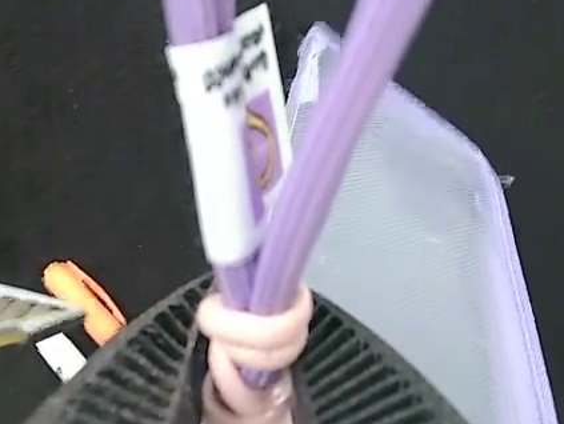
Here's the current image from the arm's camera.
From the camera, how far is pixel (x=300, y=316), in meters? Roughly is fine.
0.10 meters

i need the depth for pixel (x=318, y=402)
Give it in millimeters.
97 millimeters

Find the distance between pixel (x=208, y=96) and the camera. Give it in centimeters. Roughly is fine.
8 centimeters

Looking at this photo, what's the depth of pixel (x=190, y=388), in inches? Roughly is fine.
4 inches

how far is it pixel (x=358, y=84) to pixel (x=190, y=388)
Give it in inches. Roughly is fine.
2 inches

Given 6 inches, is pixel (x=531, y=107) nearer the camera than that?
No

